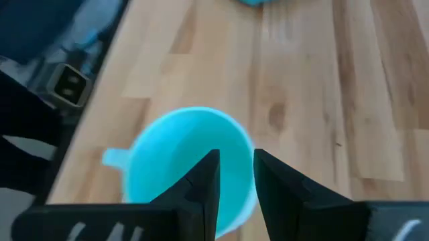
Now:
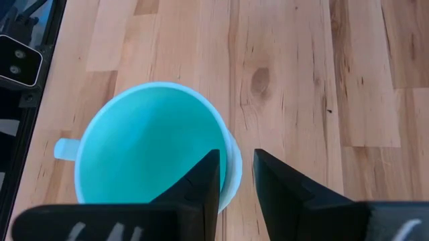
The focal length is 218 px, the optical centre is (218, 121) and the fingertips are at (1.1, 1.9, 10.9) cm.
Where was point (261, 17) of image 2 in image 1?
[279, 62]
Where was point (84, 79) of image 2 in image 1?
[121, 103]
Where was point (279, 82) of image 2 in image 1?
[293, 117]
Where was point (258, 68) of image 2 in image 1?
[275, 104]
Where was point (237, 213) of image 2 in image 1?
[252, 237]
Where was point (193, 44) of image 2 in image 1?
[219, 80]
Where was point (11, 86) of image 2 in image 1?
[62, 105]
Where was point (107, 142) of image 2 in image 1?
[151, 153]
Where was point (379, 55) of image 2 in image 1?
[382, 99]
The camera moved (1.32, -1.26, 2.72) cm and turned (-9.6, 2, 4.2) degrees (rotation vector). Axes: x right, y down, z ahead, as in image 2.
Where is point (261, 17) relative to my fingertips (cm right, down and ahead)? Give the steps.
Same point in image 1: (279, 62)
Lens distortion: small
Corrected for the turn = (279, 62) rotated by (9.6, -2, -4.2) degrees = (268, 17)
Disparity in x = 268 - 261 = 7 px, too small to triangulate
Depth ~ 22.2 cm
Right of the camera ~ 4.5 cm
Down from the camera ~ -10.7 cm
From the fingertips = (right, down, depth) - fingertips = (4.5, -10.7, 22.2) - (1.1, 1.9, 10.9) = (3.4, -12.6, 11.3) cm
If I closed now, would that point be between the fingertips? no
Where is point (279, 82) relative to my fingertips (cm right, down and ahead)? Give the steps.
Same point in image 1: (293, 117)
Lens distortion: small
Corrected for the turn = (293, 117) rotated by (9.6, -2, -4.2) degrees = (284, 75)
Disparity in y = 75 - 82 = -7 px, too small to triangulate
Depth ~ 20.2 cm
Right of the camera = (x - centre x) * depth / focal length = (279 - 218) * 20.2 / 218 = 5.7 cm
Down from the camera = (y - centre y) * depth / focal length = (82 - 121) * 20.2 / 218 = -3.6 cm
From the fingertips = (right, down, depth) - fingertips = (5.7, -3.6, 20.2) - (1.1, 1.9, 10.9) = (4.6, -5.5, 9.3) cm
If I closed now, would that point be between the fingertips? no
